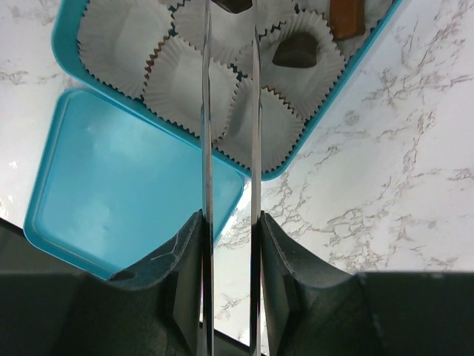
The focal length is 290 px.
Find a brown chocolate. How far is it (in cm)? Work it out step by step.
Pixel: (346, 12)
Edge pixels: (329, 20), (364, 20)
Apparent span = 364 - 329 = 35 px
Real span: about 2.3 cm
Depth = focal length * real span / apparent span = 290 * 2.3 / 35 = 19.1 cm
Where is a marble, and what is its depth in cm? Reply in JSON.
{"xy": [374, 194], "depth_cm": 27.1}
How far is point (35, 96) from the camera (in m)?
0.264
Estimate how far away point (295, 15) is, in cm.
20.0
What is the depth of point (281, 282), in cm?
7.2
